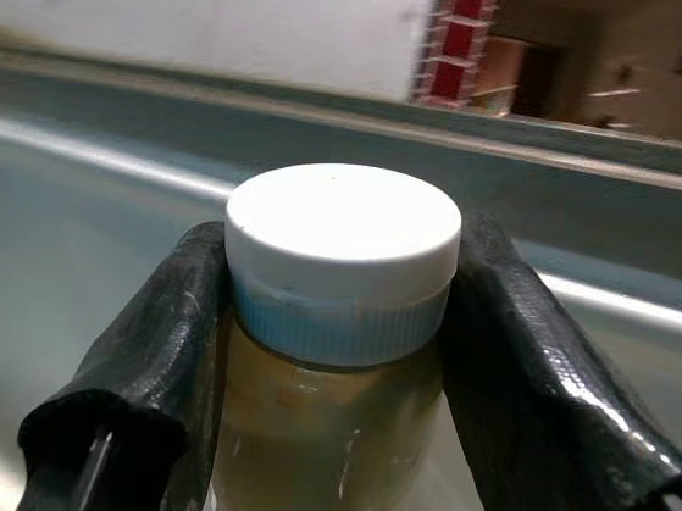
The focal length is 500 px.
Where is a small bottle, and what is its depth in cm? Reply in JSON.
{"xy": [342, 251], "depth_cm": 6.6}
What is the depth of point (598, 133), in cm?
13.6
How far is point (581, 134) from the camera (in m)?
0.137
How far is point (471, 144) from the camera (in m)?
0.144
